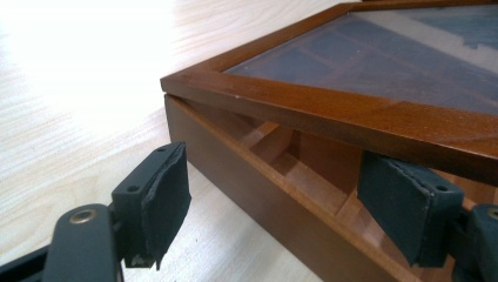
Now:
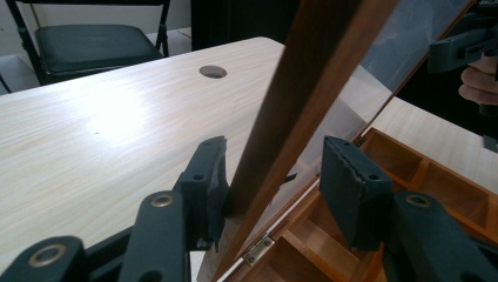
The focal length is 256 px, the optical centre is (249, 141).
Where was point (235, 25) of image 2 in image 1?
out of view
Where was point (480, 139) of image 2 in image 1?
[462, 40]
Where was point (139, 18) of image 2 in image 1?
out of view
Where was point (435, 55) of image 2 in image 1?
moved
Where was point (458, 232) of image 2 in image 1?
on the gripper
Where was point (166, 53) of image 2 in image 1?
out of view
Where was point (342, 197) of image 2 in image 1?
on the gripper
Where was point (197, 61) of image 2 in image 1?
out of view
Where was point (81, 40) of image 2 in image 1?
out of view
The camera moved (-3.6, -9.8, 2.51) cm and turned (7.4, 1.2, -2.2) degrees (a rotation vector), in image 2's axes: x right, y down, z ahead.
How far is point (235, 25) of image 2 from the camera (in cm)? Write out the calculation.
Match in image 1: out of view, so can't triangulate
Depth ≈ 134.7 cm
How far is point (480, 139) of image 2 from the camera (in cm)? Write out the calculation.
Match in image 1: (462, 40)
Lens distortion: small
Corrected for the turn = (462, 40) rotated by (-7.4, -1.2, 2.2) degrees = (448, 85)
Shift in y = 85 − 139 = -54 px
Pixels from centre = 85 − 141 = -56 px
Depth = (focal length × move down − pixels from centre × move ahead) / shift = (256 × (-9.8) − (-56) × 2.51) / (-54) = (-2508.8 − (-140.56)) / (-54) = -2368.24 / (-54) = 43.9 cm
